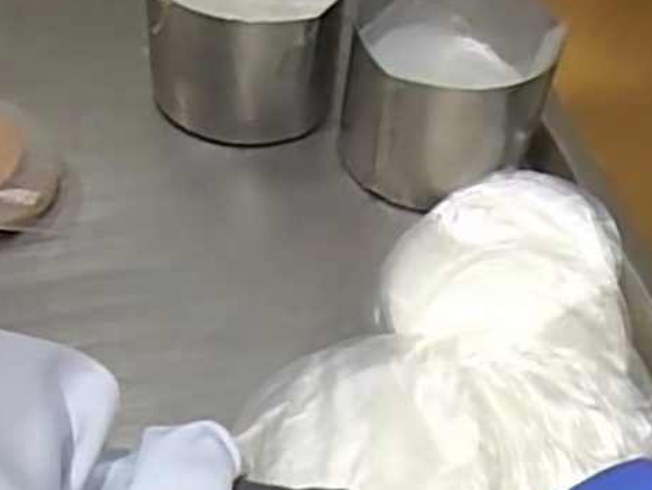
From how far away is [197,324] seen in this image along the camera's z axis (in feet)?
1.879

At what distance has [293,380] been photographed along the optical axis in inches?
21.29

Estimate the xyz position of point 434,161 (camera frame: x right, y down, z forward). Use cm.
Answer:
(7.4, -5.6, 61.9)

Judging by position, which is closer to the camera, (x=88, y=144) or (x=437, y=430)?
(x=437, y=430)

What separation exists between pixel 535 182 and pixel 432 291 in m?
0.116

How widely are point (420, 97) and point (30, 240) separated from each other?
0.885ft

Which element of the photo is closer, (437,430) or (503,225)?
(437,430)

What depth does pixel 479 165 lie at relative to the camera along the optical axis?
0.632 m

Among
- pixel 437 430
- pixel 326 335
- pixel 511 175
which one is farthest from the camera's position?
pixel 511 175

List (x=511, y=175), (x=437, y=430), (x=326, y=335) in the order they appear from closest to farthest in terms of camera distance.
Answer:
(x=437, y=430)
(x=326, y=335)
(x=511, y=175)

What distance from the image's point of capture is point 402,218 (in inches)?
25.17

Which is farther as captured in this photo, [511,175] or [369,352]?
[511,175]

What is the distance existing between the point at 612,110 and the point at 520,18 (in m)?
1.271

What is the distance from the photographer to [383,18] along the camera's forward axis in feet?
2.196

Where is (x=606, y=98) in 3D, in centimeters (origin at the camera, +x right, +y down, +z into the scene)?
(56.5, -29.4, 184.2)

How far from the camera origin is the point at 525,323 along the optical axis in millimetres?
545

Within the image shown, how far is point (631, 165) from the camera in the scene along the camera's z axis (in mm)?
1853

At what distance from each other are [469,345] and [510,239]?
83mm

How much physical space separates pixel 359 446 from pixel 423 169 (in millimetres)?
205

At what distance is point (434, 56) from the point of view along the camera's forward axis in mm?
691

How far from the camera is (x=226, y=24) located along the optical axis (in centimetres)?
59.8

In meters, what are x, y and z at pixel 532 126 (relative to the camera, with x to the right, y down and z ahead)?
(0.152, -0.087, 0.673)

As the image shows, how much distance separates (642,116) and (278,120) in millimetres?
1404
